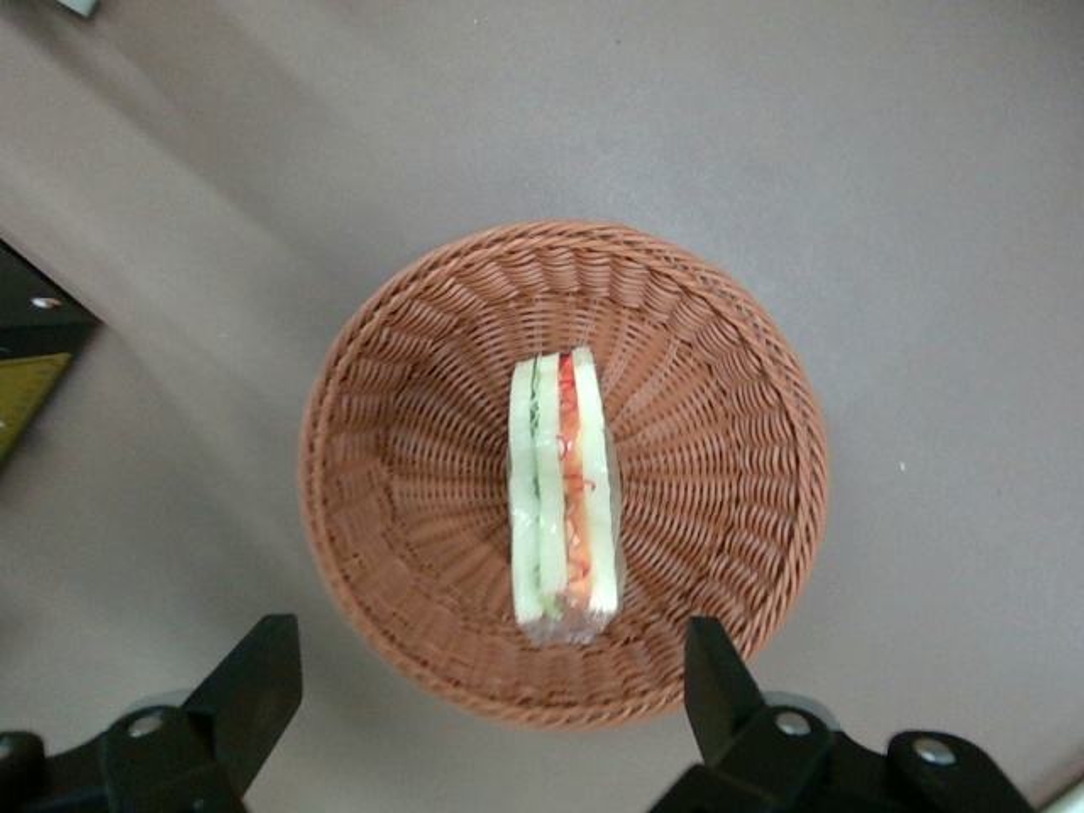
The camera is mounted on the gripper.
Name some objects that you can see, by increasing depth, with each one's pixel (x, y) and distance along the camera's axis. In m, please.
1. wrapped sandwich: [563, 476]; 0.329 m
2. black and yellow box: [43, 327]; 0.371 m
3. brown wicker basket: [715, 420]; 0.395 m

